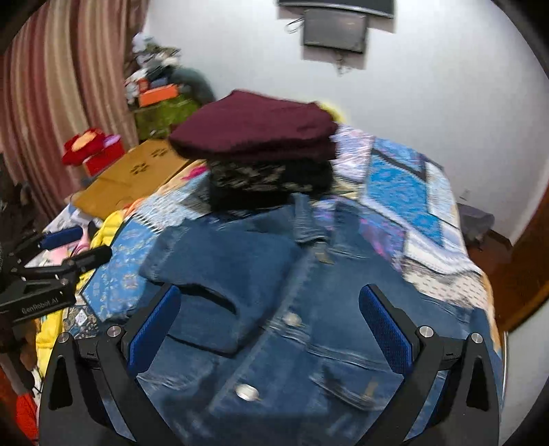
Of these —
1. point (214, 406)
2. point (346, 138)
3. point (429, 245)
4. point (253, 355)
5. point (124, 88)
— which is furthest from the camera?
point (124, 88)

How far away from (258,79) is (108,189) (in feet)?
4.06

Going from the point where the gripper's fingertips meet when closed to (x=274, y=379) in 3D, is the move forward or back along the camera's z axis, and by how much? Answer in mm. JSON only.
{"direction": "forward", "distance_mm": 39}

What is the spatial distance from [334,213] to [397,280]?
14.2 centimetres

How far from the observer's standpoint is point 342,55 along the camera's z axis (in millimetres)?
935

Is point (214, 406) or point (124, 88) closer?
point (214, 406)

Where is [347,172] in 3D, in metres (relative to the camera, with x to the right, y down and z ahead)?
(0.219, -0.152, 0.546)

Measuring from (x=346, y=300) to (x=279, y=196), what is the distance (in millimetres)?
226

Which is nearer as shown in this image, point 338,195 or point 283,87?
point 338,195

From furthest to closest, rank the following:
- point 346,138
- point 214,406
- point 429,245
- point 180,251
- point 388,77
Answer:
point 388,77
point 346,138
point 429,245
point 180,251
point 214,406

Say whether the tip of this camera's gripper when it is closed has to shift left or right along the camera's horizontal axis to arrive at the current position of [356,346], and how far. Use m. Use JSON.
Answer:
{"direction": "right", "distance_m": 0.099}

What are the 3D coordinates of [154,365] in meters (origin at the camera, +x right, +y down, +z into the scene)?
(-0.122, 0.148, 0.168)

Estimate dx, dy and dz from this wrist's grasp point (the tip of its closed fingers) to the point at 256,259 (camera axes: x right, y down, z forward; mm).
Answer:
(-18, 7, 160)

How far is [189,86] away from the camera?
1250 millimetres

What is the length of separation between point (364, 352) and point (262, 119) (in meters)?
0.36

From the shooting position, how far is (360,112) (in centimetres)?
114.5

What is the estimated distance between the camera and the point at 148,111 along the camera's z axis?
4.027 ft

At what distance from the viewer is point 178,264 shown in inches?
11.41

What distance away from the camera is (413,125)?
1.02 meters

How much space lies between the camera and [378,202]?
411 millimetres

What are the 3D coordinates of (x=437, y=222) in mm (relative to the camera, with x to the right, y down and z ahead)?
(464, -15, 448)

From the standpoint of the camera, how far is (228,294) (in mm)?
235

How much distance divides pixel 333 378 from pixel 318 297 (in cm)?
10.3

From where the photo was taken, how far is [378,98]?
1029 mm

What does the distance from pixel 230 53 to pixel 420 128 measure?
1.43 meters

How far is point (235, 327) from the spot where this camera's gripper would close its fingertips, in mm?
115

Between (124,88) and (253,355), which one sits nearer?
(253,355)
